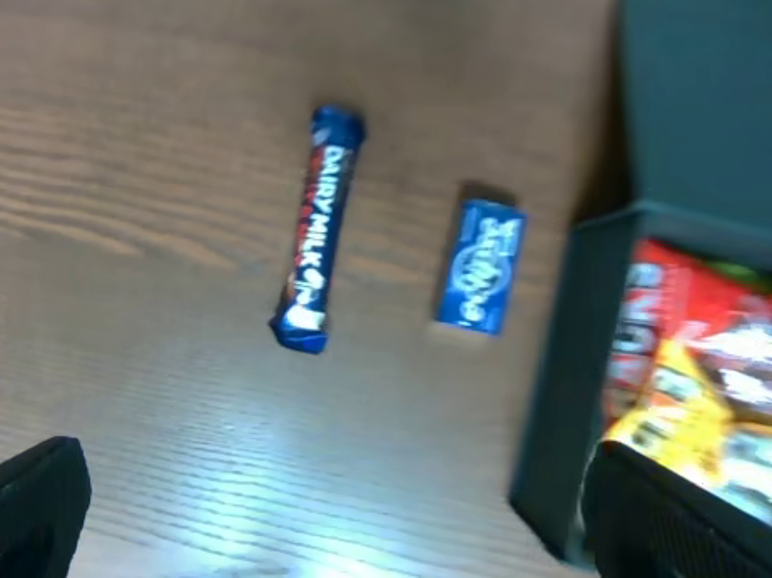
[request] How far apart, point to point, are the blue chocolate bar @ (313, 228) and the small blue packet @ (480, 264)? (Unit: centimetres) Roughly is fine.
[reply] 10 centimetres
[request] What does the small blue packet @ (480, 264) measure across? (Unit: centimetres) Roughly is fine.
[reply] 4 centimetres
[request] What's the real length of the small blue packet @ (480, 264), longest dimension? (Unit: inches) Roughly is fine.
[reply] 3 inches
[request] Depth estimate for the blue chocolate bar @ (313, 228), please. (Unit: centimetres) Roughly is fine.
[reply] 32 centimetres
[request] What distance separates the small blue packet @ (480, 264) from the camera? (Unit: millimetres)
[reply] 324 millimetres
